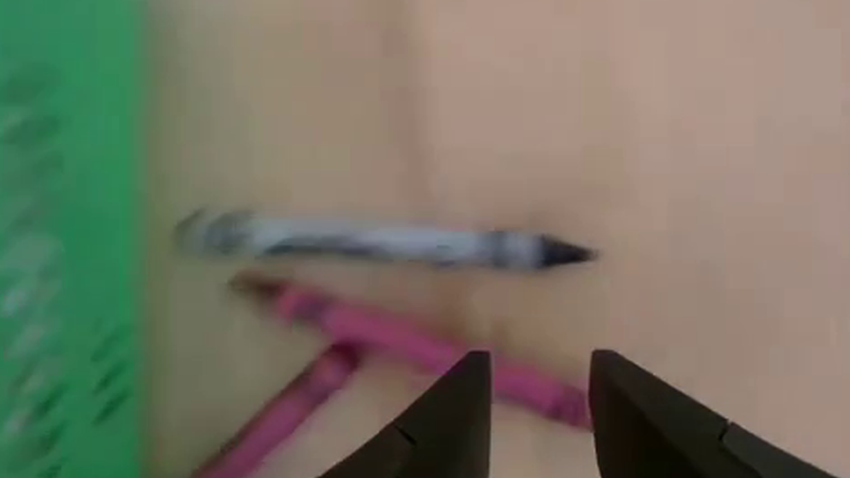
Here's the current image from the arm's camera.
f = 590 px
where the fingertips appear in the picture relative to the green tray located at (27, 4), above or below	Below.
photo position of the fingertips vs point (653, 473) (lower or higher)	Higher.
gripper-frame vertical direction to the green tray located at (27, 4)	Move up.
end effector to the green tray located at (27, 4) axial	1 centimeter.
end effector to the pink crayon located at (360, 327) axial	2 centimeters.
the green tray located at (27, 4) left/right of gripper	Left.
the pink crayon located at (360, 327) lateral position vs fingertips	4 centimeters left.
